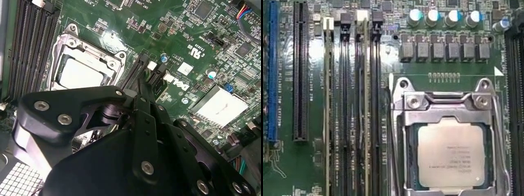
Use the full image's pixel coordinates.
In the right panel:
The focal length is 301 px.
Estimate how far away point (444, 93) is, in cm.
19.7
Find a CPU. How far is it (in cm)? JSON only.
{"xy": [448, 156], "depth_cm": 19.0}
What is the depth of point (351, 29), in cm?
19.5
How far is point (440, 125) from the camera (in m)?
0.19
